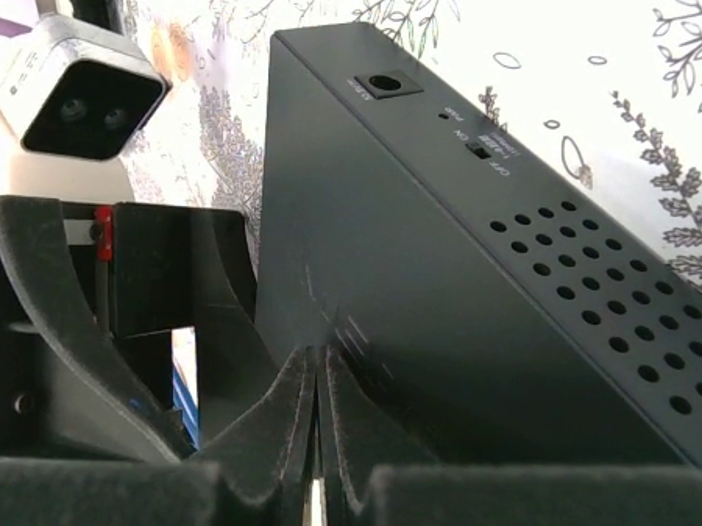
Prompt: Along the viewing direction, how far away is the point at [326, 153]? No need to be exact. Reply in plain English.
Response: Along the camera's viewing axis, the point at [326, 153] is 13 centimetres out.

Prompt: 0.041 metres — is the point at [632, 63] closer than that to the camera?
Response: No.

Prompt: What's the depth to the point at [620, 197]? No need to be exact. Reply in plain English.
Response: The distance from the camera to the point at [620, 197] is 10 centimetres.

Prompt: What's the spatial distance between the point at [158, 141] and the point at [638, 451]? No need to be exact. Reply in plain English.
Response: The segment joining the point at [158, 141] and the point at [638, 451] has a length of 35 centimetres.

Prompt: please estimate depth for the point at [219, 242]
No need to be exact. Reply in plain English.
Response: From the viewpoint of this photo, the point at [219, 242] is 24 centimetres away.

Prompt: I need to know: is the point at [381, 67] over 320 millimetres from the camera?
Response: No.

